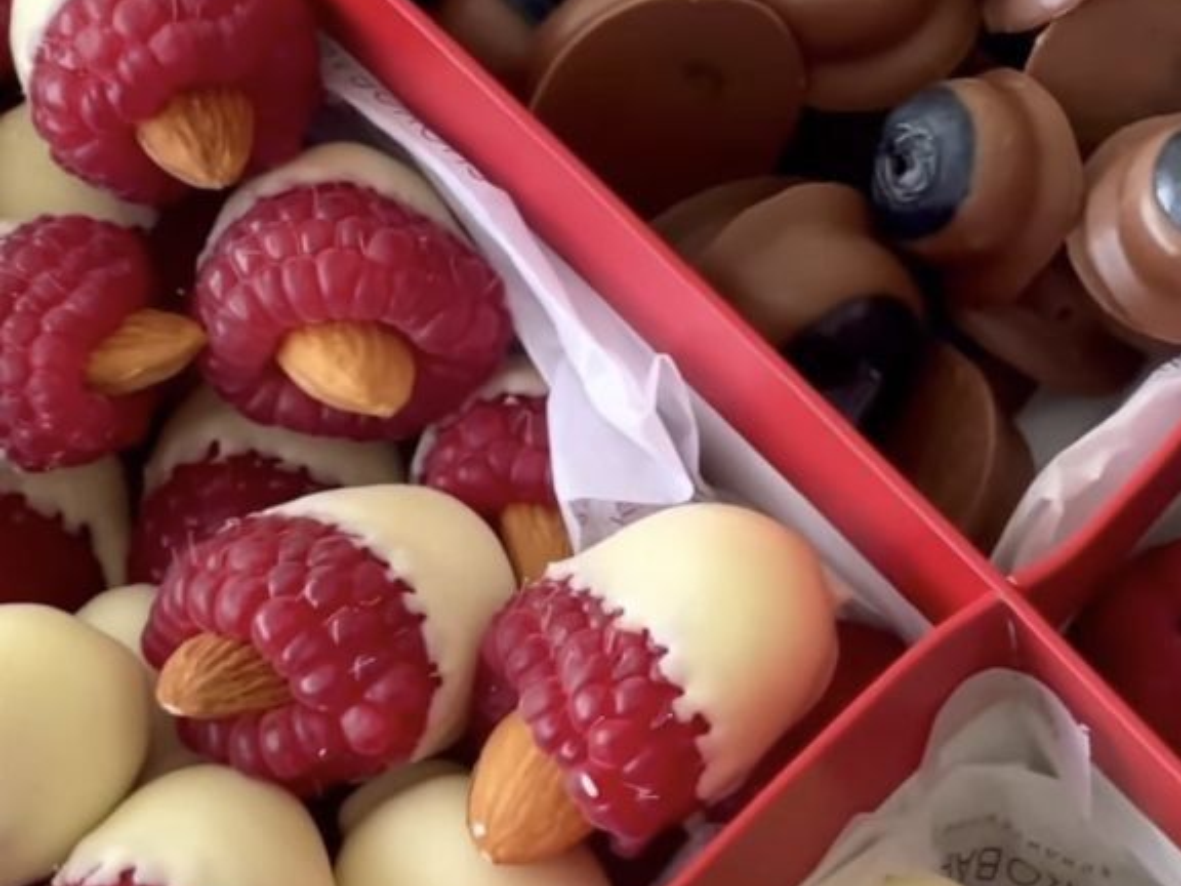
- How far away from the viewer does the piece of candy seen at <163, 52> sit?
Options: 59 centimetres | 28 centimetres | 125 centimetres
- 28 centimetres
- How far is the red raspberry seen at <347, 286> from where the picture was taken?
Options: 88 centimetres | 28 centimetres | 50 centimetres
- 28 centimetres
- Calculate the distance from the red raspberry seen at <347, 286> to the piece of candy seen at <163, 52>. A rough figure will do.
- 2 centimetres
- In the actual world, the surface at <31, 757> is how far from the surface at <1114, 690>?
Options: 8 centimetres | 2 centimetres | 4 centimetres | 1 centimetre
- 8 centimetres
